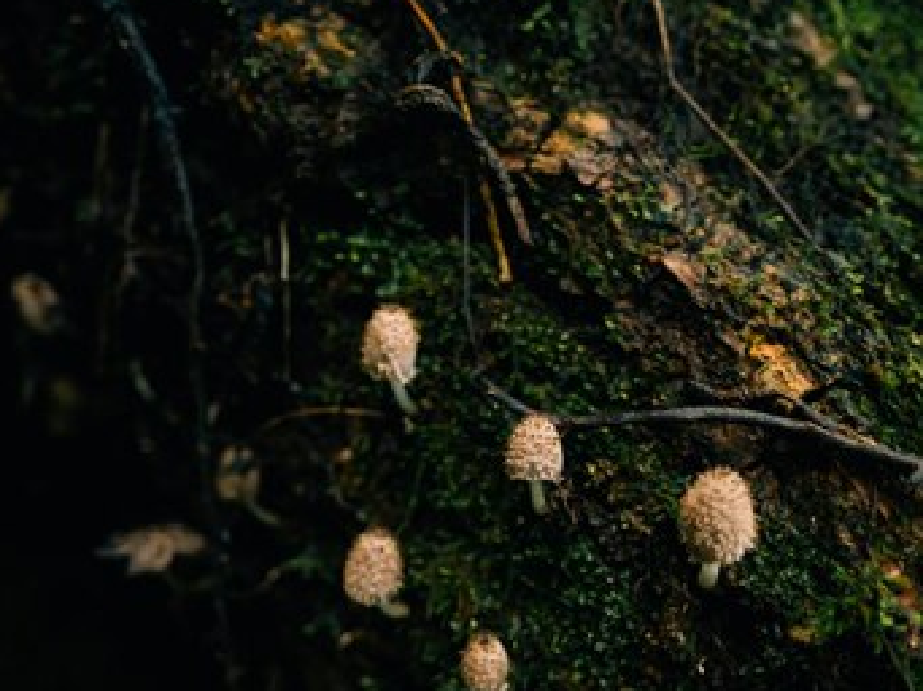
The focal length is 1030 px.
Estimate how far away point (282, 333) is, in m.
0.243
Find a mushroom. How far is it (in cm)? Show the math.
Pixel: (719, 522)
Endpoints: (713, 587), (721, 468)
Size in the image = sqrt((721 - 713)^2 + (587 - 468)^2) = 119 px
Real size ≈ 2.2 cm
Depth = focal length * real size / size in the image = 1030 * 2.2 / 119 = 19.0 cm
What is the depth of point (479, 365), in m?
0.222
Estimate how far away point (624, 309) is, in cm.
21.5
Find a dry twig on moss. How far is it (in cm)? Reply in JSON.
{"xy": [713, 122], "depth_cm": 23.2}
